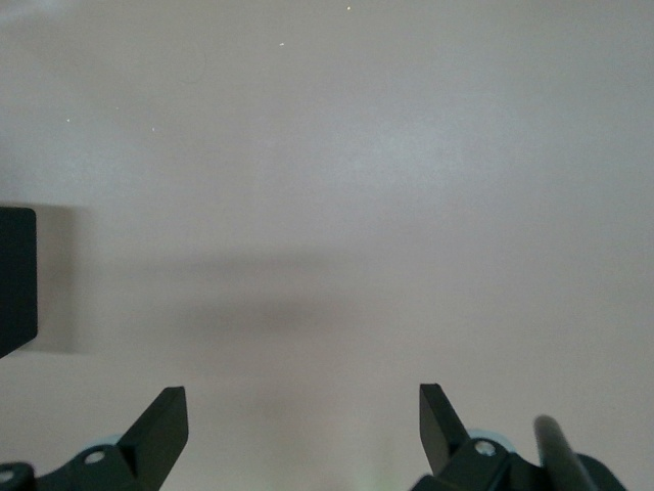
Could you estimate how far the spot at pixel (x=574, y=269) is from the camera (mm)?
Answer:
Maybe 624 mm.
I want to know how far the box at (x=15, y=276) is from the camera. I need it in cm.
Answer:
60.7 cm, roughly.
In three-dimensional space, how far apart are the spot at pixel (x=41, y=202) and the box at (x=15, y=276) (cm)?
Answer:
My estimate is 12.6 cm.
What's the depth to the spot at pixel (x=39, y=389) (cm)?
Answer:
The depth is 68.4 cm.
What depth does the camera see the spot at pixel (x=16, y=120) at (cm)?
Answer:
Depth: 62.8 cm.
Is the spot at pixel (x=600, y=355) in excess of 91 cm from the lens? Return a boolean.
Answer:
false
